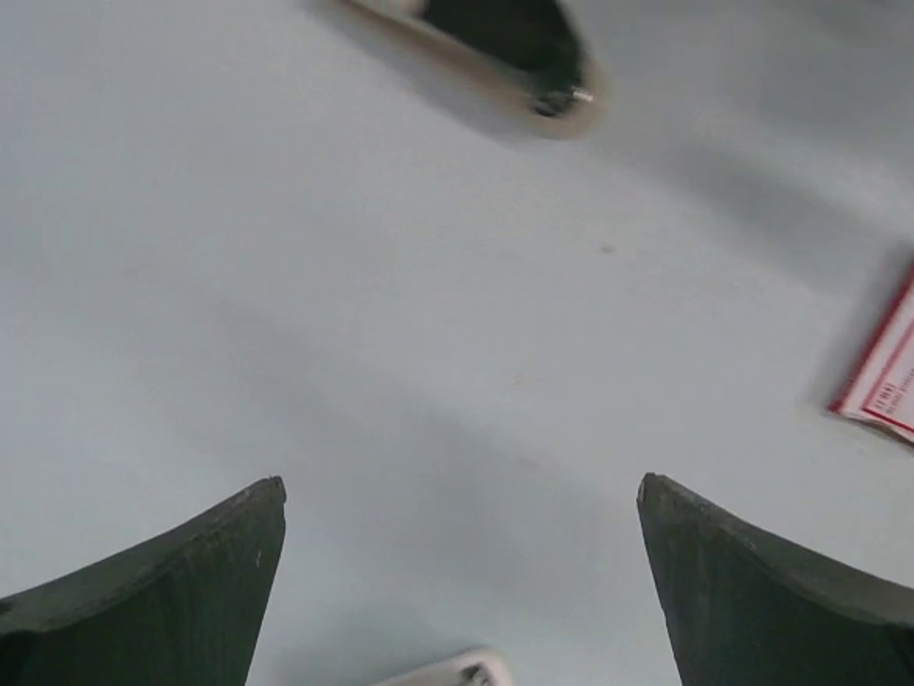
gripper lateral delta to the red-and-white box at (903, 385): right: 171 mm
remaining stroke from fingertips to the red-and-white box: 65 mm
